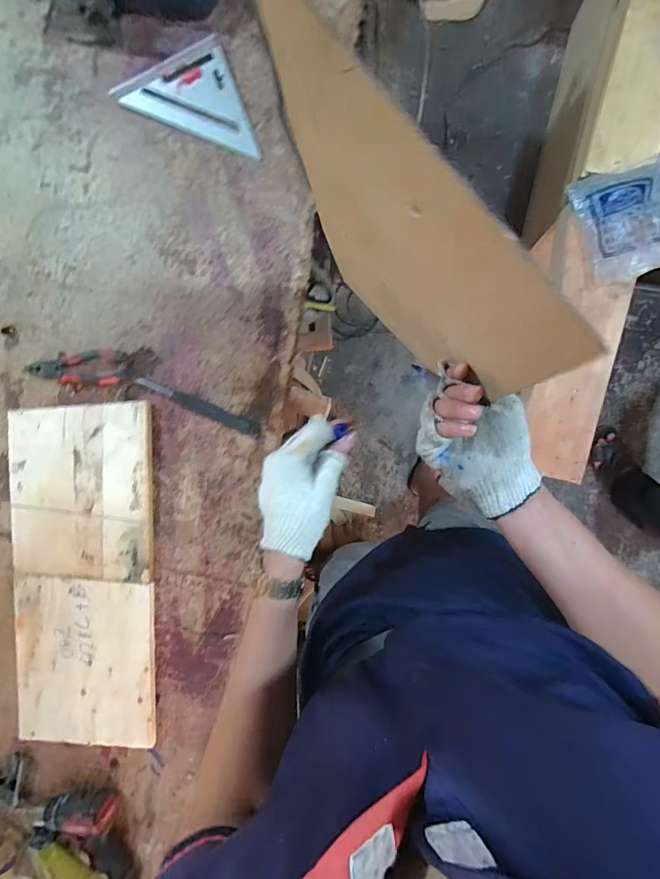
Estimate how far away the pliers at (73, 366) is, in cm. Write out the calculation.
Edge pixels: (25, 369), (133, 369)
True span across the view ≈ 17.4 cm
Span in pixels = 133 − 25 = 108 px
Focal length ≈ 410 px
Depth = focal length × true span / span in pixels = 410 × 17.4 / 108 = 66.1 cm
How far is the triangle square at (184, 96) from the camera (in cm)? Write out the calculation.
Edge pixels: (194, 42), (259, 160)
True span across the view ≈ 20.0 cm
Span in pixels = √((259 − 194)² + (160 − 42)²) = 135 px
Depth = focal length × true span / span in pixels = 410 × 20.0 / 135 = 60.7 cm
